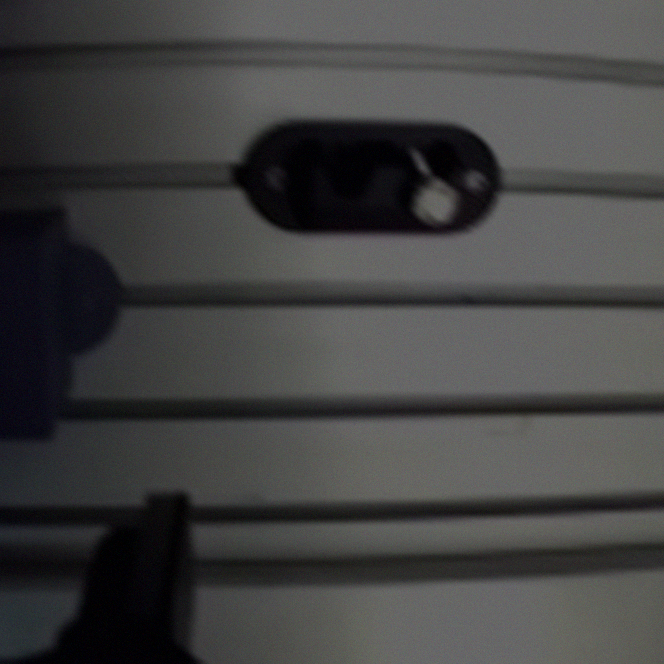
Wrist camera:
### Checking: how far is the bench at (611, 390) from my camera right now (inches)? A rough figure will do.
~18 in

